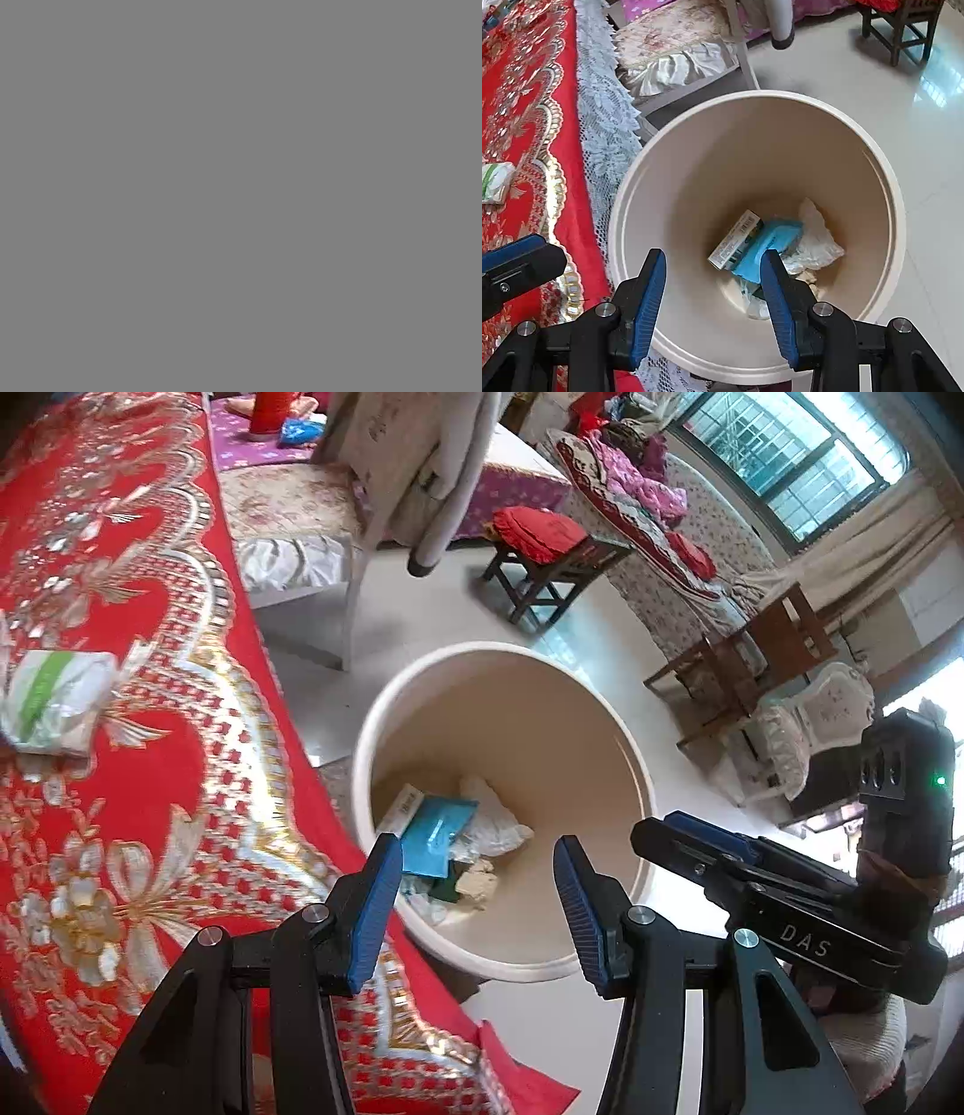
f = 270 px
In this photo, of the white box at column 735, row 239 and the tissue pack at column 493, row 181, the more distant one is the white box.
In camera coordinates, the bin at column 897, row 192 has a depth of 191 millimetres.
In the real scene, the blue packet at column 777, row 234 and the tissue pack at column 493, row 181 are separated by 408 millimetres, point to point.
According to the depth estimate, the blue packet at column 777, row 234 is 415 millimetres from the camera.
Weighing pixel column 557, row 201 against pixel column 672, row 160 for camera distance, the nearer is pixel column 557, row 201.
